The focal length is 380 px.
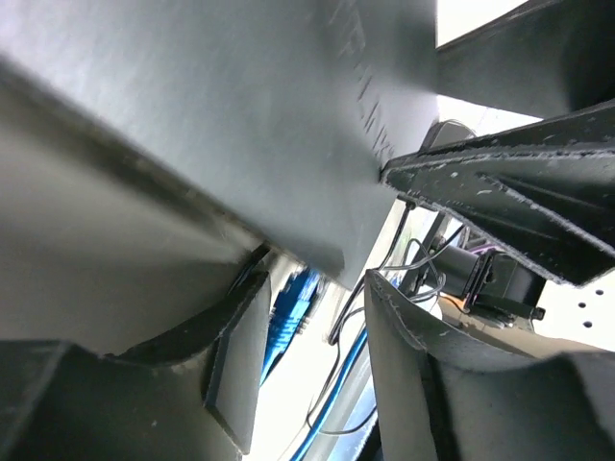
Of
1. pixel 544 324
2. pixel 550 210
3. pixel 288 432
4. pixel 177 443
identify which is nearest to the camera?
pixel 177 443

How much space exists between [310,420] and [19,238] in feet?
1.006

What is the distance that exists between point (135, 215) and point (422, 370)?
0.231 ft

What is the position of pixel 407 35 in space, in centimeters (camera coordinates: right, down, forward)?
(3.1, -6.4, 12.1)

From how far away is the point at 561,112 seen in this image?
0.172m

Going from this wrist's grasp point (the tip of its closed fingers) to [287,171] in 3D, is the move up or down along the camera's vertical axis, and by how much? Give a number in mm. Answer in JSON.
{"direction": "up", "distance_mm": 33}

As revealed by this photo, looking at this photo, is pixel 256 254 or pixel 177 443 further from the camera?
pixel 256 254

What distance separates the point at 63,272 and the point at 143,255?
0.063ft

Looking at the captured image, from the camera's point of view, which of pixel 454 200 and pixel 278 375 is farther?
pixel 278 375

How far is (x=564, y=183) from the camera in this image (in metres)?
0.119

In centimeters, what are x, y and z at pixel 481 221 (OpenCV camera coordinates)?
(6.4, -0.4, 14.0)

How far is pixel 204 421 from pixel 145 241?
0.148 feet

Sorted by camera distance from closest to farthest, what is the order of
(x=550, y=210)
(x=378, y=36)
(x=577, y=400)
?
(x=577, y=400)
(x=378, y=36)
(x=550, y=210)

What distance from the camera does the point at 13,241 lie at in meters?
0.067

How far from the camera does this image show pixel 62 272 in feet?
0.252

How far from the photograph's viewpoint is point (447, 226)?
520 mm

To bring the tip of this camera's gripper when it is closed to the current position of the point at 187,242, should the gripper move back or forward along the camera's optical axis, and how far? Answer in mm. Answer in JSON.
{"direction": "back", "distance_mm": 43}

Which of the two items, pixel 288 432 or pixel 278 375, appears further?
pixel 288 432

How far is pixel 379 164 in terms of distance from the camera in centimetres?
14.5

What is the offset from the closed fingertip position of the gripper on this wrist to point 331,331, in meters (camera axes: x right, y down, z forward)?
(0.013, 0.054, 0.124)

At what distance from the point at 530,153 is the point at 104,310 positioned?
0.417 ft

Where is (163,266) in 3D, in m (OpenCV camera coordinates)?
(-0.040, 0.010, 0.101)

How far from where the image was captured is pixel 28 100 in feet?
0.199

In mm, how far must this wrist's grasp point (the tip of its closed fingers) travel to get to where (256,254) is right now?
26

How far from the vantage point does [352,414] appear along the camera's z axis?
1.599 feet

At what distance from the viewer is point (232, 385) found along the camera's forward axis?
91 millimetres

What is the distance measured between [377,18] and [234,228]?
0.243 ft
